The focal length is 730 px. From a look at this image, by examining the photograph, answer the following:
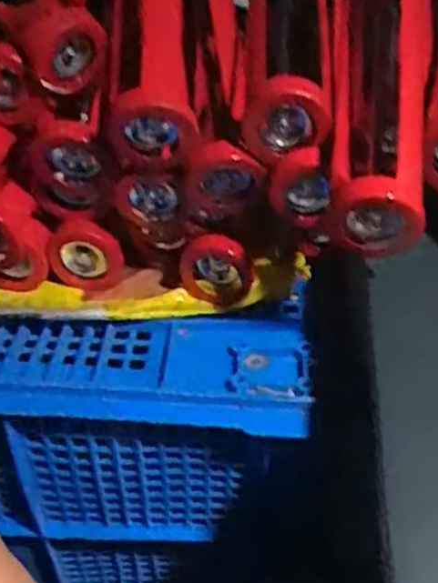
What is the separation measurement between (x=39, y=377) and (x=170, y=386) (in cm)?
9.1

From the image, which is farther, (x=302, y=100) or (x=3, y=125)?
(x=3, y=125)

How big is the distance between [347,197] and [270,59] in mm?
125

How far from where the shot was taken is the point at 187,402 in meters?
0.46

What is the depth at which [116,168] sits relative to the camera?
0.50 meters

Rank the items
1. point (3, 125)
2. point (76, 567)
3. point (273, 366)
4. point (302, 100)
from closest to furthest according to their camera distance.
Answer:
point (302, 100) → point (273, 366) → point (3, 125) → point (76, 567)

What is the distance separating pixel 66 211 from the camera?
0.55m

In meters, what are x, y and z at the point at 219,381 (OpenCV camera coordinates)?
(0.000, 0.060, 0.482)

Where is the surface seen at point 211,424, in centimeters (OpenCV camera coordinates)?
(-0.5, 8.4, 45.7)

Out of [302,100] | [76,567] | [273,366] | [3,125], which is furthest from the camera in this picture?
[76,567]

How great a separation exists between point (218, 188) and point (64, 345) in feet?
0.51

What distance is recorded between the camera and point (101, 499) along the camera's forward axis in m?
0.54

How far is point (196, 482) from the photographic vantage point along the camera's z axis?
0.53 meters

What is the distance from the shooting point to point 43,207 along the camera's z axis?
0.55 m

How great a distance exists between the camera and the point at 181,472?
0.52m

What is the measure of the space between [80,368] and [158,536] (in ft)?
0.52

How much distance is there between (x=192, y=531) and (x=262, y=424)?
0.515 feet

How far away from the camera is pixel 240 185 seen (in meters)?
0.49

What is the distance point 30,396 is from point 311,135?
24.0 centimetres

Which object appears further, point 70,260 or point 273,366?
point 70,260

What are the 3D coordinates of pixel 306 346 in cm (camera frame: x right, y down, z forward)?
(6.1, 3.8, 50.9)

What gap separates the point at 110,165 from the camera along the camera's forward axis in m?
0.50

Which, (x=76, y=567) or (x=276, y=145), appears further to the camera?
(x=76, y=567)
